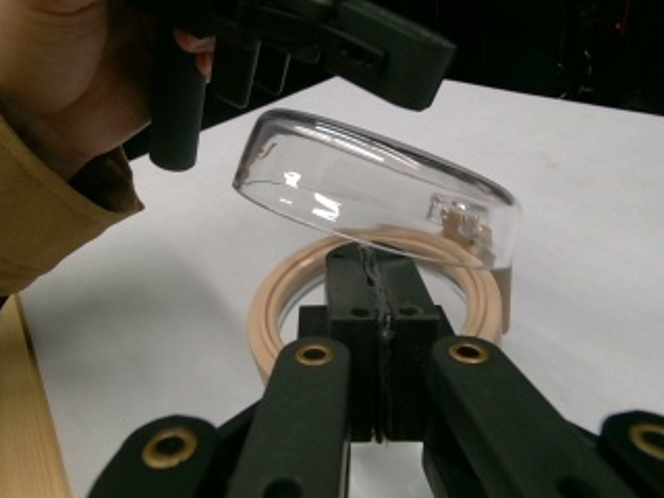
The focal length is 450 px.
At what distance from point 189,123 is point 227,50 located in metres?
0.059

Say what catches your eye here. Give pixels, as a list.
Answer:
- beige seal ring (270,312)

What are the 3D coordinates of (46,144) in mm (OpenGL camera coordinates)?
(-137, 50, -214)

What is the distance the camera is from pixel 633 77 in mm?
1755

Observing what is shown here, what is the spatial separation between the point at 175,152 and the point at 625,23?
2007 millimetres

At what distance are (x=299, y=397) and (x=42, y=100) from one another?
201 millimetres

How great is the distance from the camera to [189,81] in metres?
0.209

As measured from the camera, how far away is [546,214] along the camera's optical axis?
12.18 inches

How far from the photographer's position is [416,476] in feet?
0.610

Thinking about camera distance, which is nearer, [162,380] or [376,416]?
[376,416]

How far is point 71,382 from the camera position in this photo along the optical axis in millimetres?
258

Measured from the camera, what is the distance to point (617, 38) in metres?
1.699

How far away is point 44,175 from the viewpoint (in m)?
0.206

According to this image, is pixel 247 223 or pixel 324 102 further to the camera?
pixel 324 102

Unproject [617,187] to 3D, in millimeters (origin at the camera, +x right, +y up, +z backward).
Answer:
(203, 44, -321)

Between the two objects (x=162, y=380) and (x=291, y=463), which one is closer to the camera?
(x=291, y=463)

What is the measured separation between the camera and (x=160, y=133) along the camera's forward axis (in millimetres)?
227

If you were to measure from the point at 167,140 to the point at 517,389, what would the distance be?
213mm
